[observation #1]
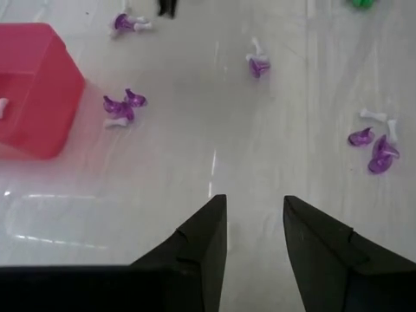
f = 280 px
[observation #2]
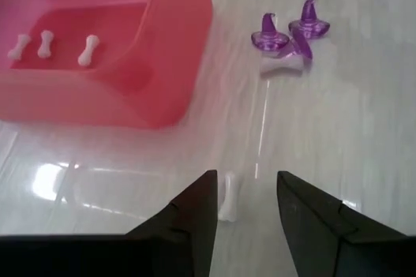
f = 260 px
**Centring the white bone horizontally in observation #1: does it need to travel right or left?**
Left.

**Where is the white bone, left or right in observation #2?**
Left.

